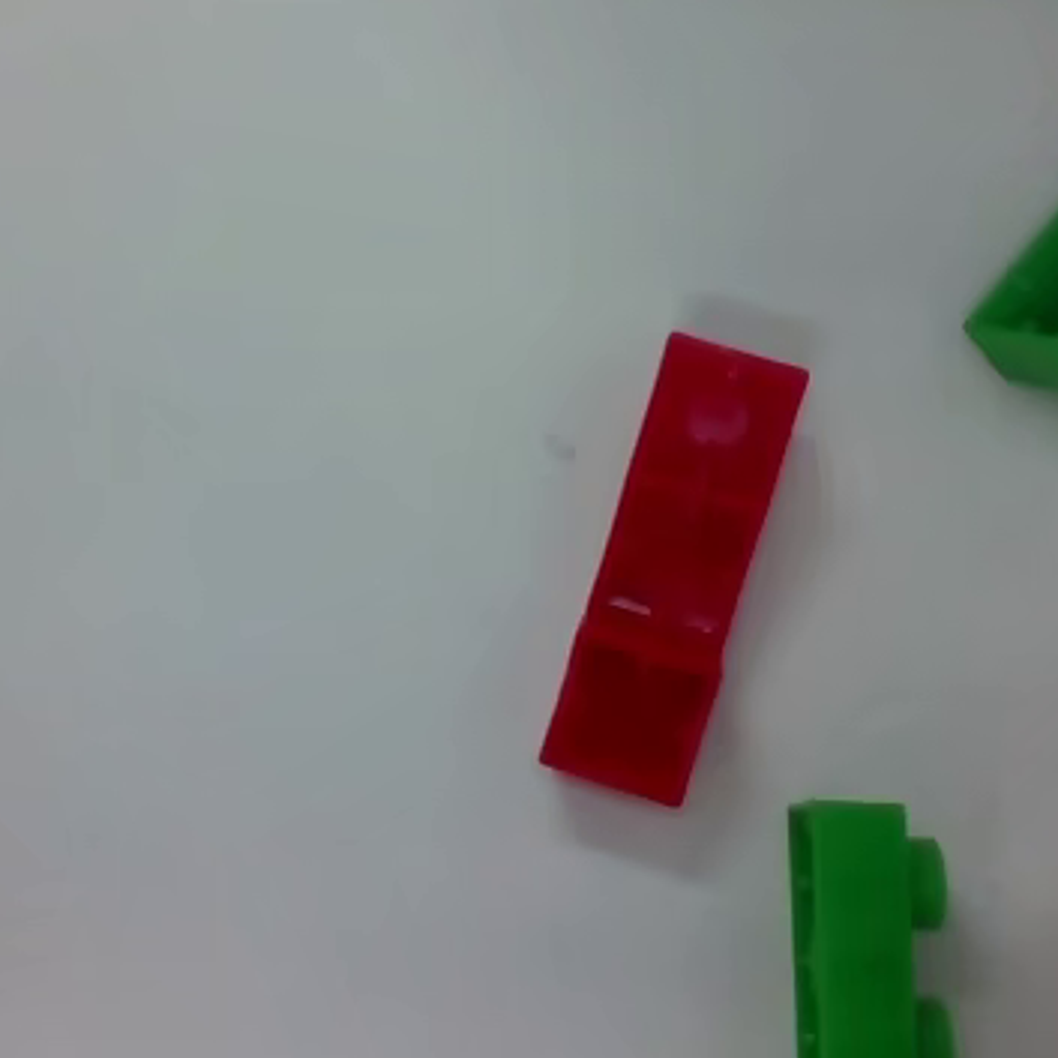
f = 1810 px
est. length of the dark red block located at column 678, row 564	5 cm
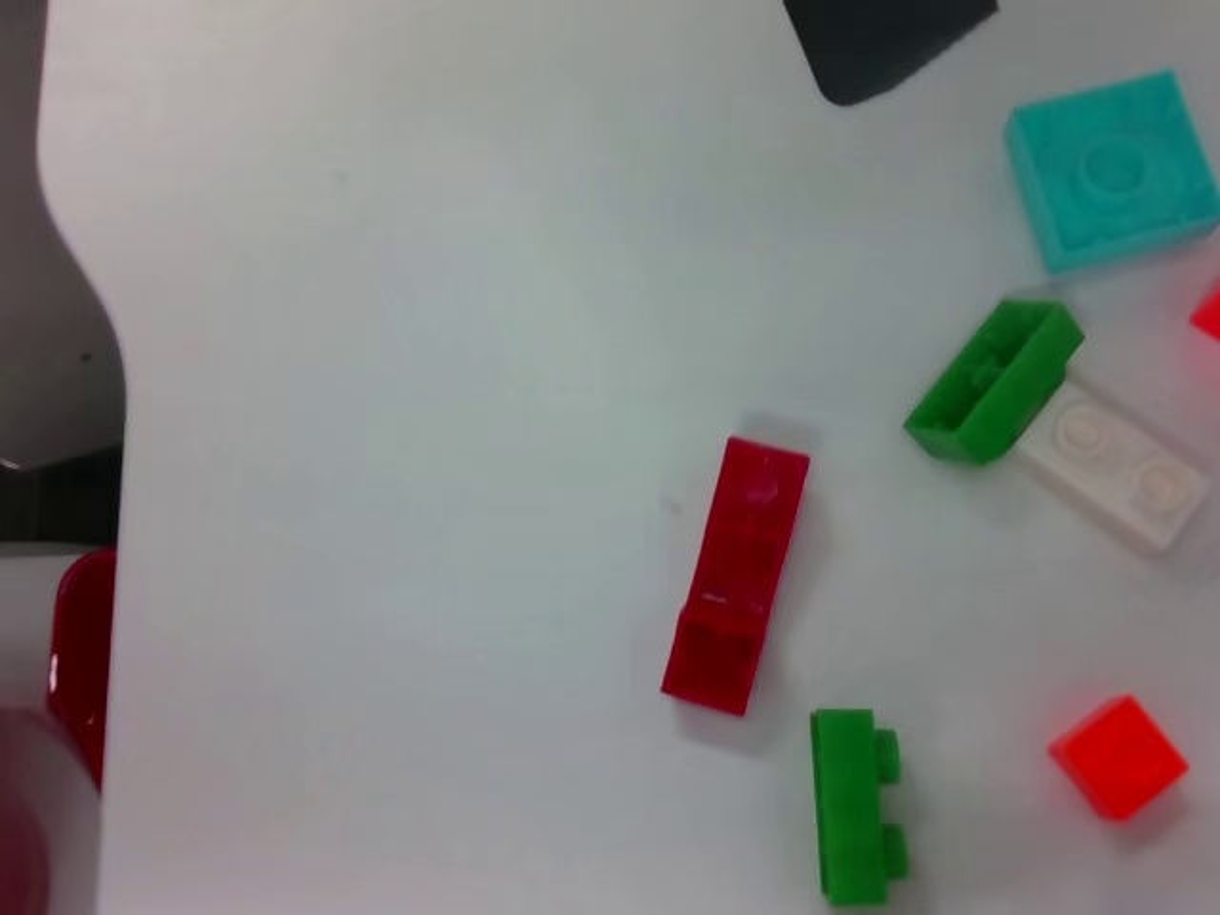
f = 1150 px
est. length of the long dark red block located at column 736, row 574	5 cm
